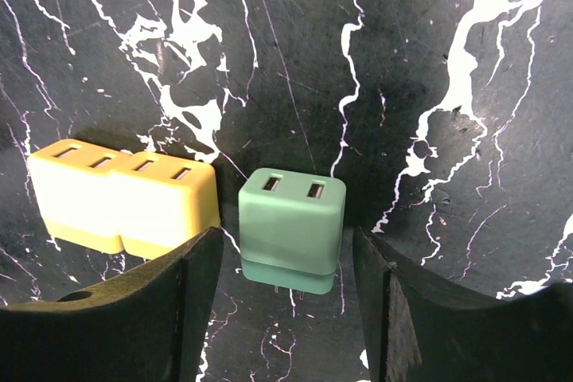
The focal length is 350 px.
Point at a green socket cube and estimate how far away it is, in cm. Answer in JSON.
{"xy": [290, 202], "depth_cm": 12.9}
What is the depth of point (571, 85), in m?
0.108
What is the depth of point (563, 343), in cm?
3.5
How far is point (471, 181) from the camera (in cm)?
13.3
